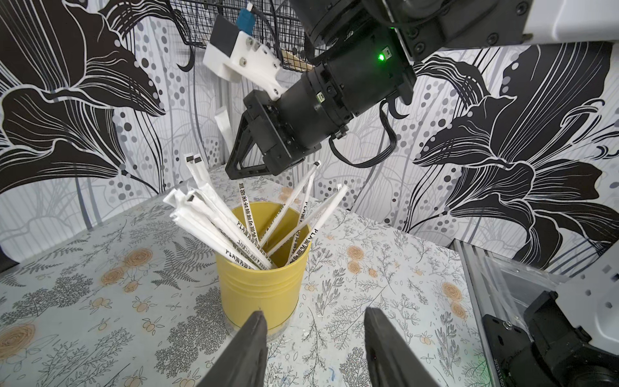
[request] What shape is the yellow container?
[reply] Round, like a cylinder
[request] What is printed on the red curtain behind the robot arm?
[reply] The backdrop isn't red; it is mostly white with large black flowers on it.
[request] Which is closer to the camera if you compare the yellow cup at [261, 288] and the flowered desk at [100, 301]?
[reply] the yellow cup
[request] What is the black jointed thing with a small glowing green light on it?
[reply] It is a robot arm with a gripper on its end.
